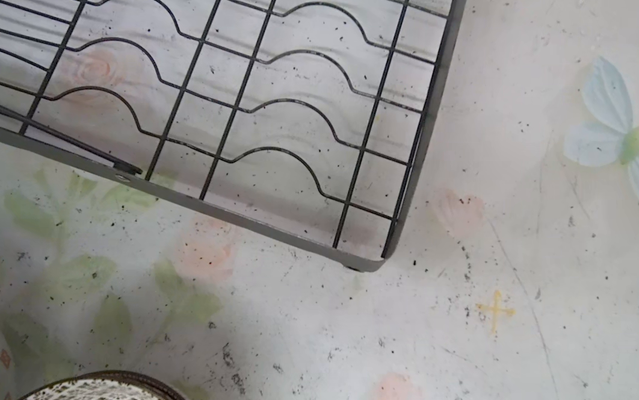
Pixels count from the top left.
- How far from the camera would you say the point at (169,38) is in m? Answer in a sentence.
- The range from the camera to the point at (169,38) is 0.31 meters.
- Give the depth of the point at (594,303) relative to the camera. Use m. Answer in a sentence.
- From the lens, the point at (594,303) is about 0.26 meters away.
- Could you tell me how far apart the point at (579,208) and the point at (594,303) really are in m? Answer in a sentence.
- A string stretched from the point at (579,208) to the point at (594,303) would measure 0.06 meters.
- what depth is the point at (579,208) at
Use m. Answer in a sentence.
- From where the picture was taken, the point at (579,208) is about 0.28 meters away.
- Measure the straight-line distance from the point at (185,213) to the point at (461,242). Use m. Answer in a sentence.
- The point at (185,213) and the point at (461,242) sit about 0.19 meters from each other.
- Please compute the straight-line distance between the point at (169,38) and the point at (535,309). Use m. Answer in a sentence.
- The point at (535,309) lies at a distance from the point at (169,38) of about 0.31 meters.
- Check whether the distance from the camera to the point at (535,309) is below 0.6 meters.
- Yep.
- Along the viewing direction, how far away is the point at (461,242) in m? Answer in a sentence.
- The camera depth at the point at (461,242) is 0.27 meters.
